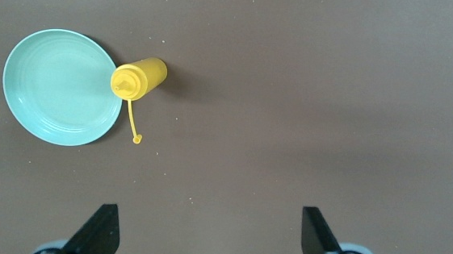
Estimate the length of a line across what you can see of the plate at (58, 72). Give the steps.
Actual size: about 19.8 cm
Edges: (51, 29), (71, 145)
Apparent size = sqrt((71 - 51)^2 + (145 - 29)^2) = 118 px
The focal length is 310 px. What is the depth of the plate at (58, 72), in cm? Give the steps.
Distance = focal length * actual size / apparent size = 310 * 19.8 / 118 = 52.0 cm
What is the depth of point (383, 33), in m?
0.524
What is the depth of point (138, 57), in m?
0.531
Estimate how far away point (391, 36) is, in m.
0.526
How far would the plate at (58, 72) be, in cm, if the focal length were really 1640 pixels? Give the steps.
Distance = focal length * actual size / apparent size = 1640 * 19.8 / 118 = 275.2 cm
